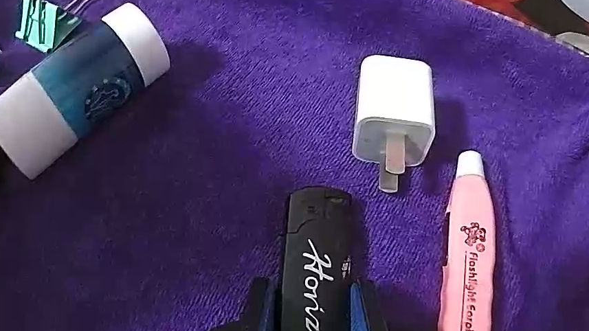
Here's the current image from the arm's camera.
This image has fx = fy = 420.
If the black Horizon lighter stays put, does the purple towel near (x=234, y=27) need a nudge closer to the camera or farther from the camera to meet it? closer
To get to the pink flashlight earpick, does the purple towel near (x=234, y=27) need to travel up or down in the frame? down
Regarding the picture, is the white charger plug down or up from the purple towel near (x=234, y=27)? down
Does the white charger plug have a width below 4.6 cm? yes
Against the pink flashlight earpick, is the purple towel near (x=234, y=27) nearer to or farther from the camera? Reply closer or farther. farther
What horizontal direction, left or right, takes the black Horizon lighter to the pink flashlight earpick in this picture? right
